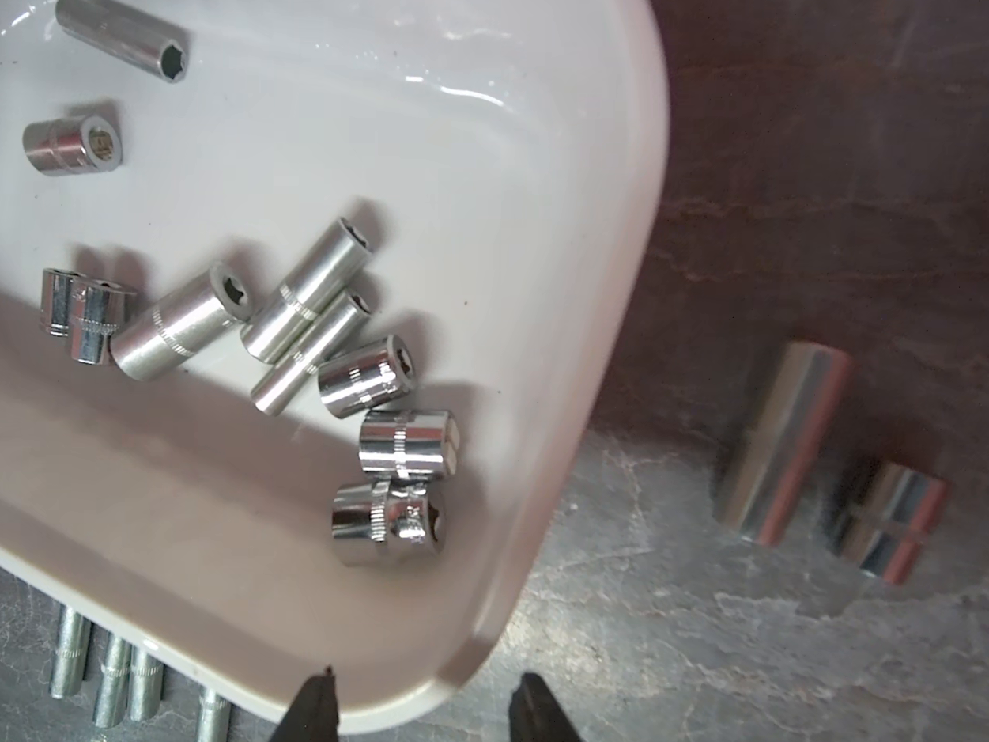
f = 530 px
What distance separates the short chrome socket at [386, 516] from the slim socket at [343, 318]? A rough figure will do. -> around 6 cm
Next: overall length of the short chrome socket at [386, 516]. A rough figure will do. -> around 3 cm
